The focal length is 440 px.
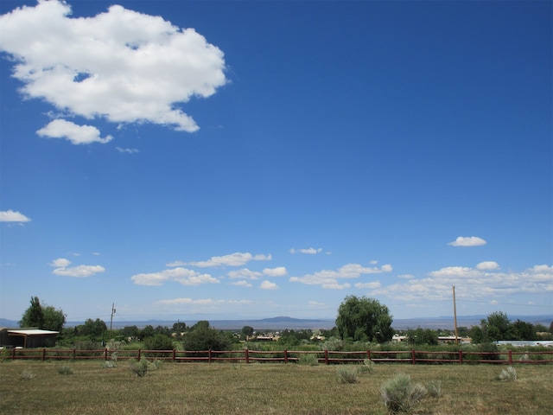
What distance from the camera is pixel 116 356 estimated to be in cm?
2822

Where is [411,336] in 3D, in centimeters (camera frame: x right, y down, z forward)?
(1812, 1731, 5934)

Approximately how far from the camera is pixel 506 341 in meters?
59.6

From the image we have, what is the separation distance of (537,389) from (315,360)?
12.8m

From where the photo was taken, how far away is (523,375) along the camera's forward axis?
19.4 metres

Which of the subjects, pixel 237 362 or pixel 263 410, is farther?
pixel 237 362

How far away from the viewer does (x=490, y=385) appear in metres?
16.2

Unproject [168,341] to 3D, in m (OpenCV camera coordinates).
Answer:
(-8.85, 10.90, 36.16)

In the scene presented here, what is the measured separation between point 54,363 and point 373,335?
34.7 m

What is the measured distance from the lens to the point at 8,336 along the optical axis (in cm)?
5559

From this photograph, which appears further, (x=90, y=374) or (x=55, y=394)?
(x=90, y=374)

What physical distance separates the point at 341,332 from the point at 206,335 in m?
25.2

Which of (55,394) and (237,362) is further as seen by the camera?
(237,362)

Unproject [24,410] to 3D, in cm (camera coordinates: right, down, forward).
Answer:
(-709, 570, 1247)

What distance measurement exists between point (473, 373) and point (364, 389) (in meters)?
7.81

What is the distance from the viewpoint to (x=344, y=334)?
5322 centimetres

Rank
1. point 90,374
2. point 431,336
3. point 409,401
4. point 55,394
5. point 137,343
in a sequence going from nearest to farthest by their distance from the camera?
point 409,401, point 55,394, point 90,374, point 137,343, point 431,336

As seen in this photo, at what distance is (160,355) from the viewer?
31.5 meters

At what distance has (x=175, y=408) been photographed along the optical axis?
12523mm

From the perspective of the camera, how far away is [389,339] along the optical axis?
53156mm

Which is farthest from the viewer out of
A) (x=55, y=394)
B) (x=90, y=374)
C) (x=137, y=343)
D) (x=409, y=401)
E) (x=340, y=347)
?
(x=137, y=343)

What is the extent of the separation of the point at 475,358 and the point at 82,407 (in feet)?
73.4

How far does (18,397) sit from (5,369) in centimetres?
1215
